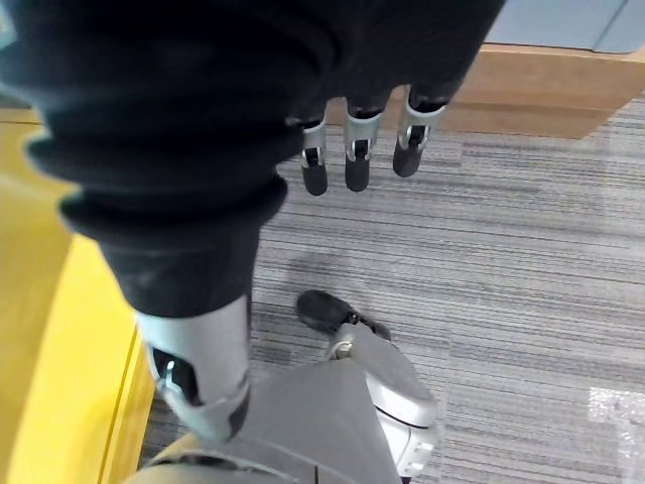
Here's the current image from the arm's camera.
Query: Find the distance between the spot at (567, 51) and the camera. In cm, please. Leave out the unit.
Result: 44.4
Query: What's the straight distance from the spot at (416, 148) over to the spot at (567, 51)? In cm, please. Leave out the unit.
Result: 47.7
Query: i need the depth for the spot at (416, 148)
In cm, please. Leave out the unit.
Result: 16.7
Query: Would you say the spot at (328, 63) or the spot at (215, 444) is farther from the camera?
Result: spot at (215, 444)
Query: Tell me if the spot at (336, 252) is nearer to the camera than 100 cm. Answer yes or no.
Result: yes
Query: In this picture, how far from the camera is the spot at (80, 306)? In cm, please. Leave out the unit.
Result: 43.9
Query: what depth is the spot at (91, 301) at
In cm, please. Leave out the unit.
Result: 43.9
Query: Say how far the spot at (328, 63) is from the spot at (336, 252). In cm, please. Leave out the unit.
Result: 57.8
